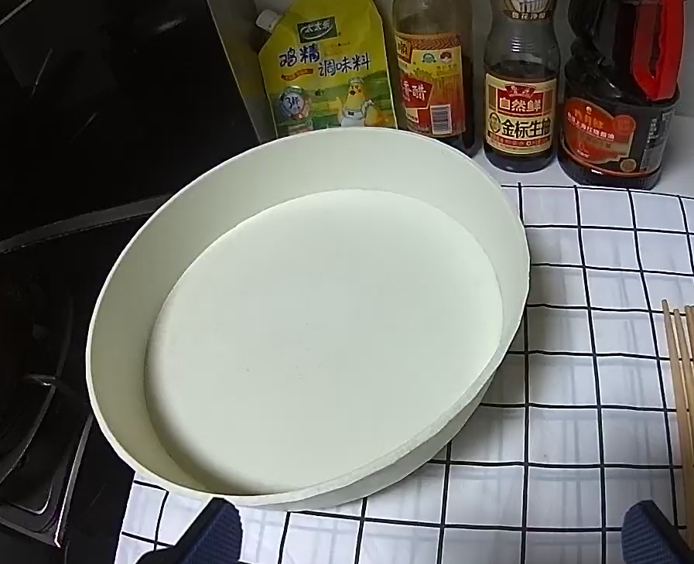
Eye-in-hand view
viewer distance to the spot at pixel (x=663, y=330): 27.6 centimetres
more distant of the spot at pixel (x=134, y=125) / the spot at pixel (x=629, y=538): The spot at pixel (x=134, y=125)
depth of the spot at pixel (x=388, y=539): 23.6 centimetres
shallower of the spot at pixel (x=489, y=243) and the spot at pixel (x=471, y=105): The spot at pixel (x=489, y=243)
